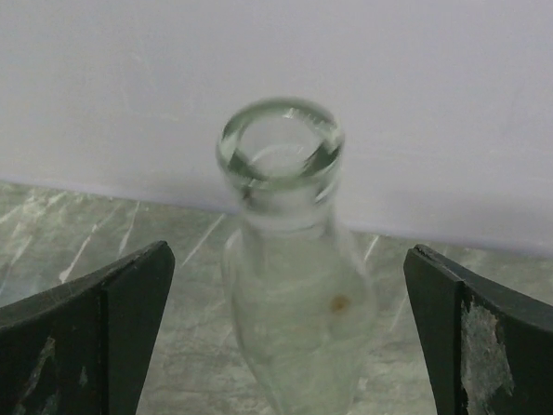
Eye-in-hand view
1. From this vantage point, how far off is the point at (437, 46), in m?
0.232m
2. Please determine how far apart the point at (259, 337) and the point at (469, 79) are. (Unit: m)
0.242m
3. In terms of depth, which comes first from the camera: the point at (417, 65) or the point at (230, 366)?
the point at (417, 65)
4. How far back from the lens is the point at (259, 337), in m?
0.325m
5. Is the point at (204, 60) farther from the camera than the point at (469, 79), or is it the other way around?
the point at (204, 60)
